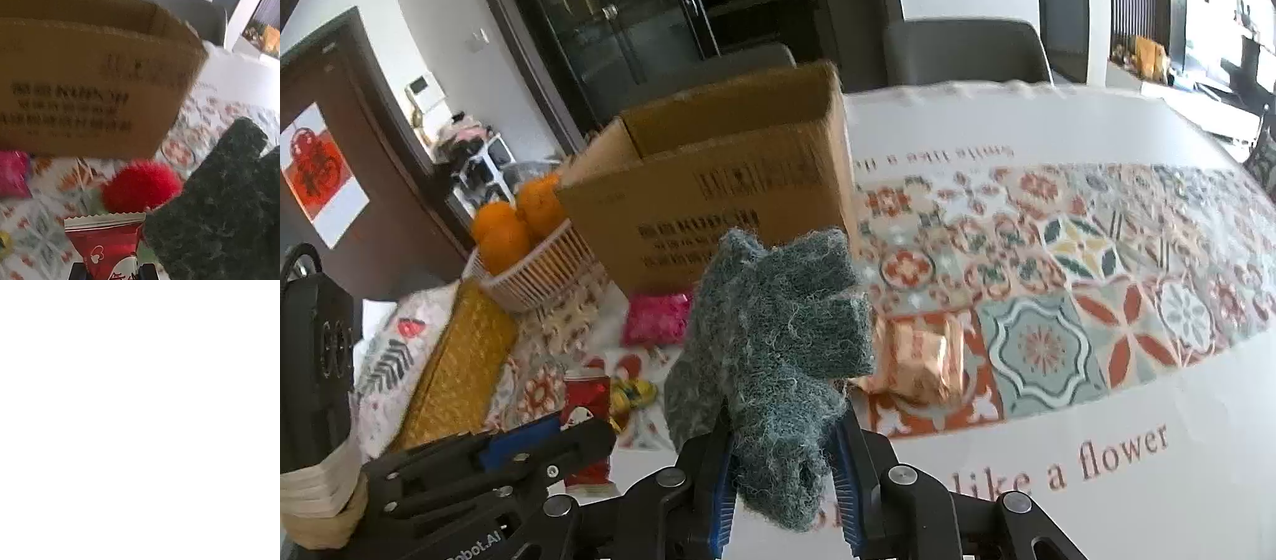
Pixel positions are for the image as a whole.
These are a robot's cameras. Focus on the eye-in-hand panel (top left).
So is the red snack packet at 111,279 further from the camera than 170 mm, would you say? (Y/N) N
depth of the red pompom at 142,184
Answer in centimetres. It's 23 cm away.
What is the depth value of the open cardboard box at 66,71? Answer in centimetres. I'd estimate 22 cm.
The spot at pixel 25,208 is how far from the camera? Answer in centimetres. It's 24 cm away.
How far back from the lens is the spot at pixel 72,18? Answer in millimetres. Estimated at 325 mm.
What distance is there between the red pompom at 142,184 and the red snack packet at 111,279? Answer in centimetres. It's about 13 cm.
